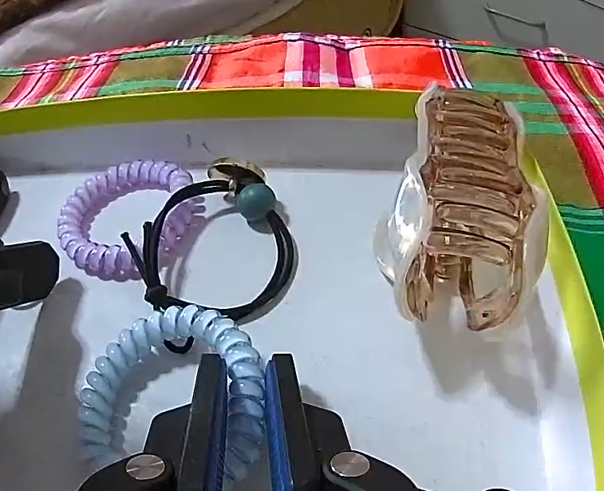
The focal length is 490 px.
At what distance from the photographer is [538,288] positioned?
0.14 m

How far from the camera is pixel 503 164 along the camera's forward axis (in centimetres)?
12.1

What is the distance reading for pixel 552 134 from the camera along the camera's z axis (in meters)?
0.20

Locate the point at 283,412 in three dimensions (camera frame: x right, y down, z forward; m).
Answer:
(-0.003, 0.032, 0.090)

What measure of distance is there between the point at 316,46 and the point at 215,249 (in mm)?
136

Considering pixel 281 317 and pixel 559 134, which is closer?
pixel 281 317

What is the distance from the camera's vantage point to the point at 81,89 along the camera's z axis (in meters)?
0.23

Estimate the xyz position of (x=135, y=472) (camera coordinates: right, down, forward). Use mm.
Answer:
(-26, 36, 69)

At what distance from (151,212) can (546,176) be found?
0.523 feet

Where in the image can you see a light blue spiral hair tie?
[158, 358]

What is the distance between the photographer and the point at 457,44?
9.83 inches

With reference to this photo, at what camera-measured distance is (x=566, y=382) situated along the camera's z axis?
0.370 feet

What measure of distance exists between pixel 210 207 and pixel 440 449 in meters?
0.11

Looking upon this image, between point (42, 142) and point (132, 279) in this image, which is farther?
point (42, 142)

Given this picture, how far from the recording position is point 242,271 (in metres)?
0.16

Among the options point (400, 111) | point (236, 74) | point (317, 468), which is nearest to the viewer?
point (317, 468)

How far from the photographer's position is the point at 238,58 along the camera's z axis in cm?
24.0

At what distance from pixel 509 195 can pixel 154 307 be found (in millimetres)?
105
